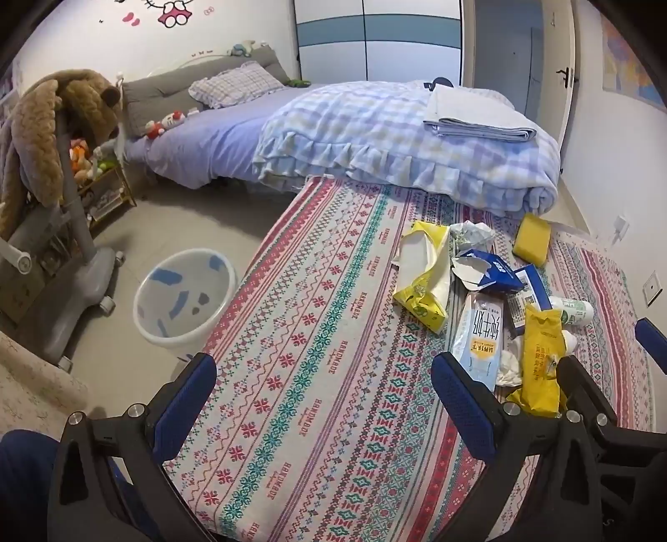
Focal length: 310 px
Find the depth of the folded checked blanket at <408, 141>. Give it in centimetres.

Roughly 40.2 centimetres from the viewpoint.

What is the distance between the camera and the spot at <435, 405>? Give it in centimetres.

22.8 centimetres or so.

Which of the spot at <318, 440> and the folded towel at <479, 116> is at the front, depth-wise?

Going with the spot at <318, 440>.

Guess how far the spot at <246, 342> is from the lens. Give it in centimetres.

Roughly 29.0 centimetres.

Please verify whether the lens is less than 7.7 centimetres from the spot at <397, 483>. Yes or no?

No.

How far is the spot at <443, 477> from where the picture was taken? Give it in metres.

Depth: 0.174 metres.

